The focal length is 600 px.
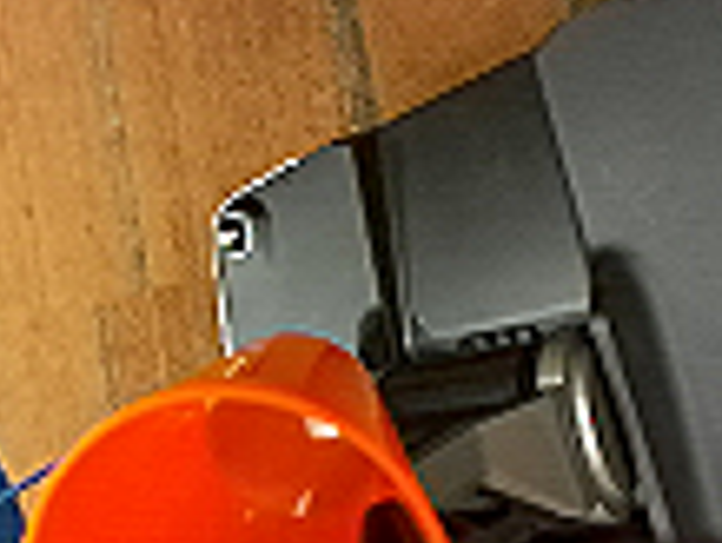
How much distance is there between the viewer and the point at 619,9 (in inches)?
17.96

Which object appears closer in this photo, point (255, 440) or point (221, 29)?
point (255, 440)

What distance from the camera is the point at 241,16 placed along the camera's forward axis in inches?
40.39

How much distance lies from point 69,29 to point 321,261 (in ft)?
3.628

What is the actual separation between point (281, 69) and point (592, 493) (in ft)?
2.699

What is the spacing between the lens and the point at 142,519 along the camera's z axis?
0.148m

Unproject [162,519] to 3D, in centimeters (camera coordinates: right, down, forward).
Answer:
(-5.1, 6.4, 15.2)

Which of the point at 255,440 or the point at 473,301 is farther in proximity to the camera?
the point at 473,301

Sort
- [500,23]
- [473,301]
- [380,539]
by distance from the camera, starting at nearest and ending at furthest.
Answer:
[380,539] → [473,301] → [500,23]

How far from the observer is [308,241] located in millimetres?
625

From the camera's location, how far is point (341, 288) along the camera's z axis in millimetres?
596

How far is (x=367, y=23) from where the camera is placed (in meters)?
0.890

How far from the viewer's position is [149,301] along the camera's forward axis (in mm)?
1265

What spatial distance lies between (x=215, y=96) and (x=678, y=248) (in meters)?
0.872

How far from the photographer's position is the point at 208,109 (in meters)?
1.100

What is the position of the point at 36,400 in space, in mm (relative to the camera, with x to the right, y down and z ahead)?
(-905, 361, 1609)

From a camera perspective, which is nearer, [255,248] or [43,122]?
[255,248]

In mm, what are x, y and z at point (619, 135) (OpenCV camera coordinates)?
(188, -100, 453)

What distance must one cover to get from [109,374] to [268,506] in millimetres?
1348

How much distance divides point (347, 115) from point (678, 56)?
21.85 inches

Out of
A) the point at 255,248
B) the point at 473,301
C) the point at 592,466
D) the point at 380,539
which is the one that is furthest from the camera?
the point at 255,248

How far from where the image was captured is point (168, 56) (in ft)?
3.766

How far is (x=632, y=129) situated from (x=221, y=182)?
2.614 feet
